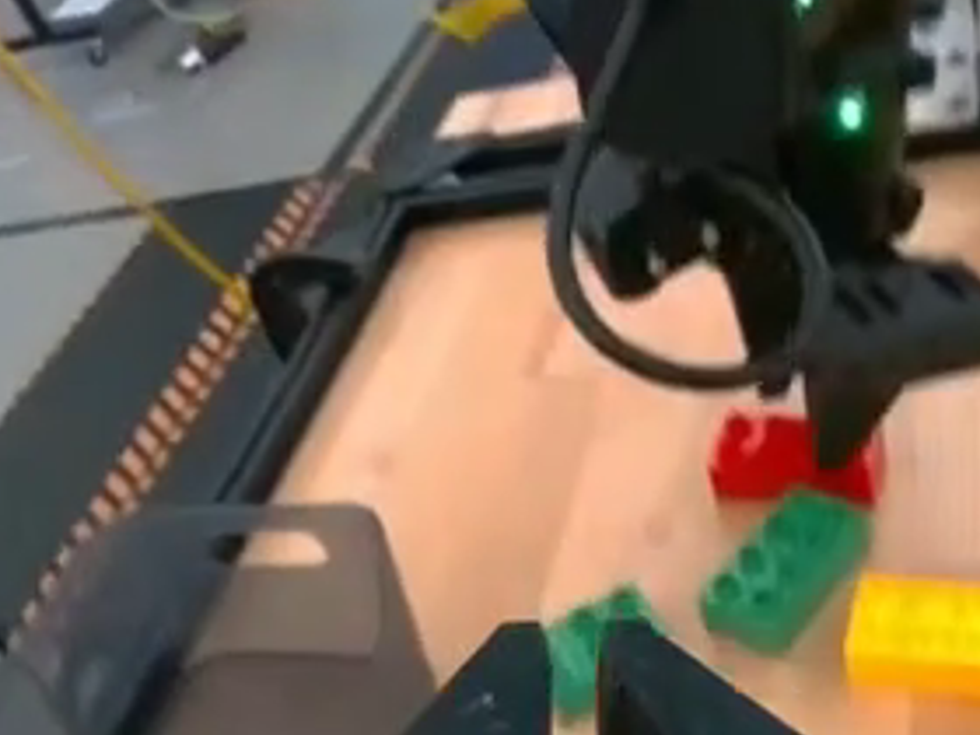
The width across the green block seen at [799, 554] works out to 0.036 metres.
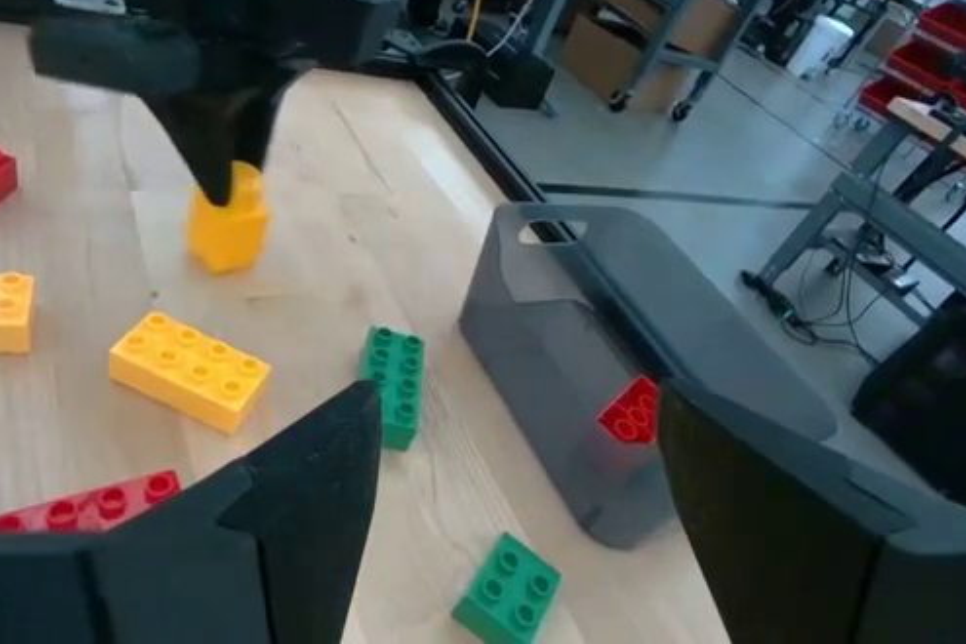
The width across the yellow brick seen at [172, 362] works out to 0.035 metres.
